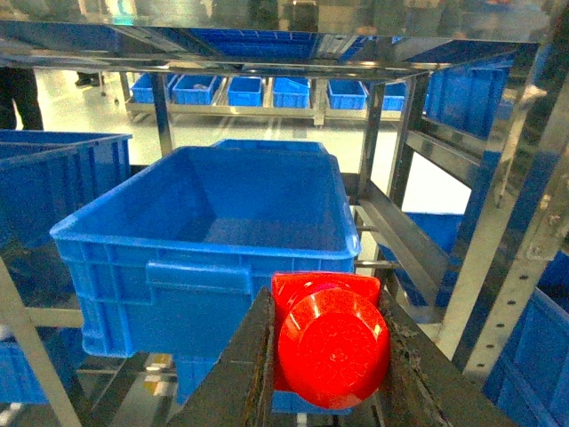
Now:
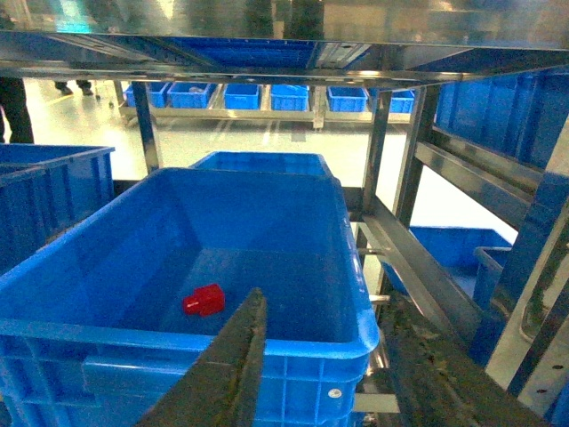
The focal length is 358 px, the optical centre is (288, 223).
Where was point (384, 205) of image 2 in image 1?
[378, 188]
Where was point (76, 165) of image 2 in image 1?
[100, 148]
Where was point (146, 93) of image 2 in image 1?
[161, 84]
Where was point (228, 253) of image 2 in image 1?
[238, 223]
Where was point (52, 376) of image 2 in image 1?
[119, 279]
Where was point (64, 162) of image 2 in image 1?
[91, 144]
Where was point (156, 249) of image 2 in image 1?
[178, 215]
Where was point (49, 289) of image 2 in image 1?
[105, 227]
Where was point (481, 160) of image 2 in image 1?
[462, 144]
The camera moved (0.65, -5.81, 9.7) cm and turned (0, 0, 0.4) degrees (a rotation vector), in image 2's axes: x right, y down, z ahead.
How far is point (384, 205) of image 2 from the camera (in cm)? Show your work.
Match in image 1: (378, 188)
Lens distortion: small
Corrected for the turn = (378, 188) rotated by (0, 0, -0.4) degrees = (378, 187)
Shift in y = 187 - 205 = -18 px
Pixels from centre = 187 - 223 = -36 px
Depth = (focal length · move down - pixels from centre · move ahead) / shift = (358 · (-5.81) - (-36) · 9.7) / (-18) = (-2079.98 - (-349.2)) / (-18) = -1730.78 / (-18) = 96.2 cm
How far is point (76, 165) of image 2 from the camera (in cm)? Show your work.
Match in image 1: (100, 148)
Lens distortion: small
Corrected for the turn = (100, 148) rotated by (0, 0, -0.4) degrees = (99, 149)
Shift in x = 99 - 76 = 23 px
Pixels from centre = 99 - 288 = -189 px
Depth = (focal length · move right - pixels from centre · move ahead) / shift = (358 · 0.65 - (-189) · 9.7) / 23 = (232.7 - (-1833.3)) / 23 = 2066 / 23 = 89.8 cm
